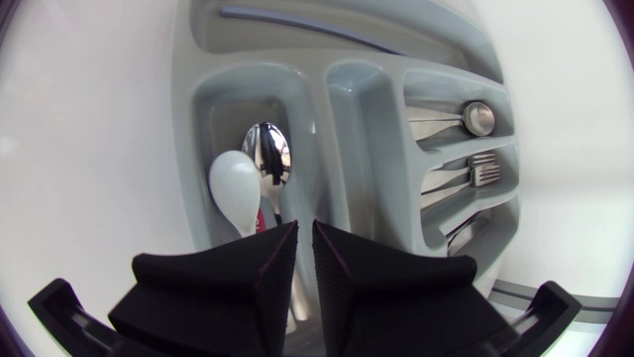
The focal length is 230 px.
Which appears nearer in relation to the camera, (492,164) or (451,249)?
(451,249)

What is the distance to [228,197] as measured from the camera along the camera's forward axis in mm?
110

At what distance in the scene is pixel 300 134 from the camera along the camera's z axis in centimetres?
11.4

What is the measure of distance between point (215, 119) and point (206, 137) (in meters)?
0.012

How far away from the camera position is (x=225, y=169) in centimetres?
10.8

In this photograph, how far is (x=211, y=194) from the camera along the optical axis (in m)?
0.108

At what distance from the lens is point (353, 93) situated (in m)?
0.138

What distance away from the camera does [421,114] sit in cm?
18.3

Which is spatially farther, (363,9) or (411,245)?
(363,9)

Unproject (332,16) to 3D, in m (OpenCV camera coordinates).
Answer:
(0.020, -0.127, 0.158)

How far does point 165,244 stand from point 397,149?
14.9cm

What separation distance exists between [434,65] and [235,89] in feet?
0.443

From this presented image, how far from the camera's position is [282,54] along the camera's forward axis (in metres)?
0.100

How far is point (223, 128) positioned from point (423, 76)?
0.135 m

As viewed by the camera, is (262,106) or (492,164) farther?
(492,164)

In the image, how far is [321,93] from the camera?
105mm

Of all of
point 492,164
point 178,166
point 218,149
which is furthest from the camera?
point 492,164

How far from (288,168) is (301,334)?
0.399 ft

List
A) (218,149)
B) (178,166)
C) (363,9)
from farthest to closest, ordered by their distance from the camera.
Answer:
1. (363,9)
2. (218,149)
3. (178,166)

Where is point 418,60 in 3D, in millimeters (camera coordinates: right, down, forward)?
(74, -72, 127)

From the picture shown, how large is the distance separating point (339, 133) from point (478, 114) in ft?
0.673

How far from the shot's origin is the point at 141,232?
103mm

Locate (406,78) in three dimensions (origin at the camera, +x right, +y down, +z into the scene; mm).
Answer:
(67, -60, 135)
